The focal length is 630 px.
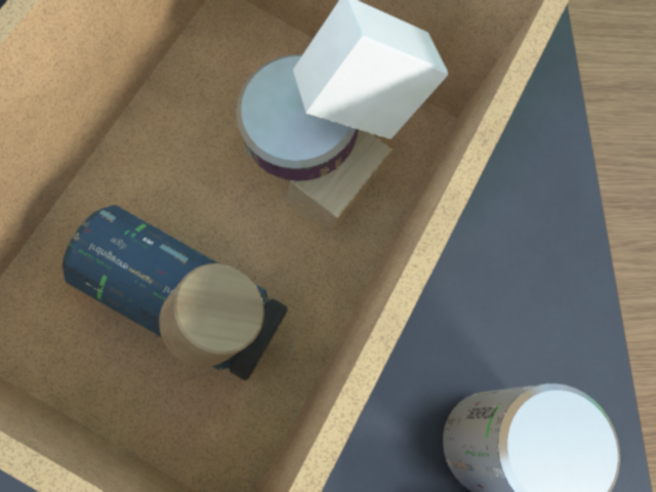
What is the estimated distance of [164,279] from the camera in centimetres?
40.1

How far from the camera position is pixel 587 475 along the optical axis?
36.0 centimetres

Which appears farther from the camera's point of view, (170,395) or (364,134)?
(364,134)

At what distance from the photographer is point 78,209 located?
1.539ft

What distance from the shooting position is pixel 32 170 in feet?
1.35

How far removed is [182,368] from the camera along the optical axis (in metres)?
0.45

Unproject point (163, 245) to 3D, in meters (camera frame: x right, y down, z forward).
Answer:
(-0.108, 0.000, 0.413)

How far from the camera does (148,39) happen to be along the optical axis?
470mm

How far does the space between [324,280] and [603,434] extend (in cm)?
21.4

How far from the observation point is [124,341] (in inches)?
17.64

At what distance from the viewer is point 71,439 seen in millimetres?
350

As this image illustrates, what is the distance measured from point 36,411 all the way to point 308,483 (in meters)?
0.19

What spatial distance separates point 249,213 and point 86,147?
131mm

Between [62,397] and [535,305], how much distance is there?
360 millimetres

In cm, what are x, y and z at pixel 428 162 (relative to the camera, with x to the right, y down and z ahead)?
(8.3, -6.9, 52.0)

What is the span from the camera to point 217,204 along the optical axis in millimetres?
485

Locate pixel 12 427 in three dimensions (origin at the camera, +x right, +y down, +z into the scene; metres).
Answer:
(-0.147, 0.085, 0.291)

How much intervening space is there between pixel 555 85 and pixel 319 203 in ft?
0.85

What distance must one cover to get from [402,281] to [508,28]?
0.21 meters
